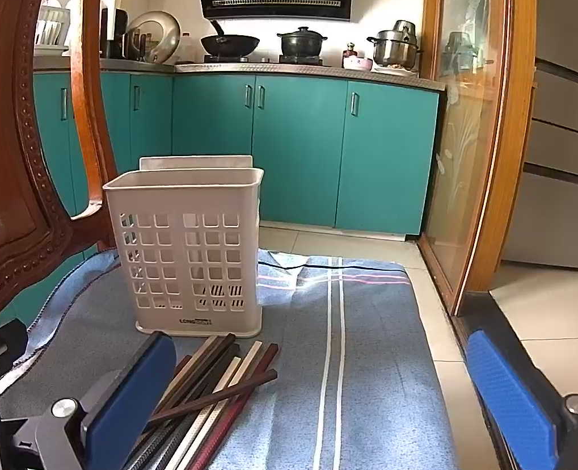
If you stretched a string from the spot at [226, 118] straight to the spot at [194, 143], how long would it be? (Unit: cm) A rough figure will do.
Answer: I get 21 cm.
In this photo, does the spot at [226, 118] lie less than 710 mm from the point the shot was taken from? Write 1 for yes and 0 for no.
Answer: 0
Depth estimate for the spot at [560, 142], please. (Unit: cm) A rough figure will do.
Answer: I'd say 119 cm.
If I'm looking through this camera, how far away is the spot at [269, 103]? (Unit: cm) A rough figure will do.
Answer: Roughly 152 cm from the viewpoint.
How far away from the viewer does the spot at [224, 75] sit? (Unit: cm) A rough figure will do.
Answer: Approximately 150 cm.
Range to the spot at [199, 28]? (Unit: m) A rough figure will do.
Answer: 1.84 m or so.
